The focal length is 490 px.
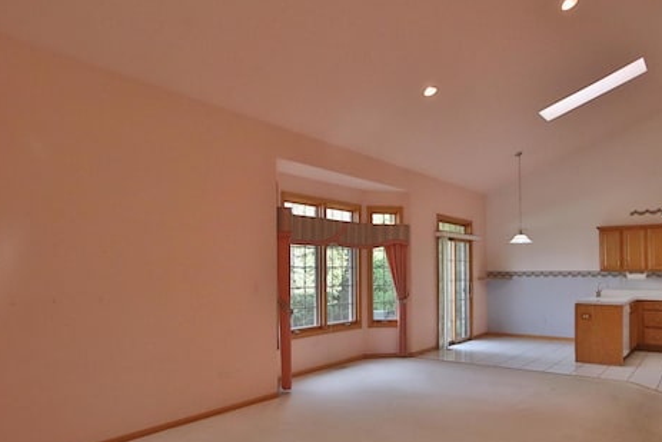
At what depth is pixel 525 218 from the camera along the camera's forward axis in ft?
29.0

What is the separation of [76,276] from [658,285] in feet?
26.3

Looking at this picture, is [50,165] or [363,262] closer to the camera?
[50,165]

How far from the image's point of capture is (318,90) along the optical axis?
4.75 m

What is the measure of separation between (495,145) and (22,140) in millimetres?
5738

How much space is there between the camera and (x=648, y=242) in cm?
730

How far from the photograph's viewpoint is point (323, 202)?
652 cm

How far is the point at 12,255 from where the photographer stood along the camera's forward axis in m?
3.42

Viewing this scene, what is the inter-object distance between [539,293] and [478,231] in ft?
5.24

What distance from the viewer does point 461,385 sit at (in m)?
5.22

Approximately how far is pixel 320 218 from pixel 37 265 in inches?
123

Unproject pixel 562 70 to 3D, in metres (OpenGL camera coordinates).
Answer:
(2.51, 1.62, -5.23)

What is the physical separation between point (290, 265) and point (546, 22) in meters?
3.60

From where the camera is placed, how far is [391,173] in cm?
675

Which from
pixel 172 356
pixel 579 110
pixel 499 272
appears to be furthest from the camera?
pixel 499 272

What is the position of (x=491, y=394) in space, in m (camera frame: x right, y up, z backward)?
(1.66, -1.79, -4.84)

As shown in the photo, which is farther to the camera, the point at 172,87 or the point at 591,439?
the point at 172,87

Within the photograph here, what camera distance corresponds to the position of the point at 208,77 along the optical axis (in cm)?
429

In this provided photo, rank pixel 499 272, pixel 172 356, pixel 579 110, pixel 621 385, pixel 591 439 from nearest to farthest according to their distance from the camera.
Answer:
1. pixel 591 439
2. pixel 172 356
3. pixel 621 385
4. pixel 579 110
5. pixel 499 272

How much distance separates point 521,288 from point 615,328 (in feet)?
8.92

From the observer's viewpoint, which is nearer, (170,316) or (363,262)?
(170,316)

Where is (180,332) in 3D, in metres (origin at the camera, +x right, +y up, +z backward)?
(-1.27, -0.96, -4.25)

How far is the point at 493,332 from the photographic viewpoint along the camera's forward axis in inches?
358
